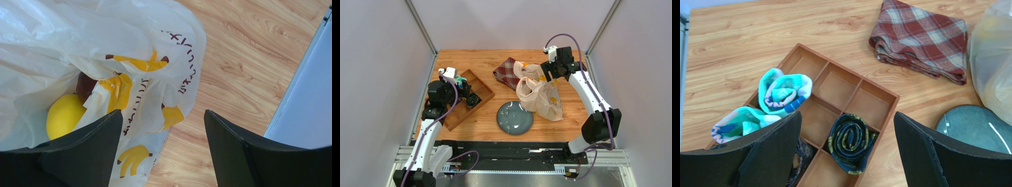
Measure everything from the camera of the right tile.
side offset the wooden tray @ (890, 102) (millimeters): right by 94
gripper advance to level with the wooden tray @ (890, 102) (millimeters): 149
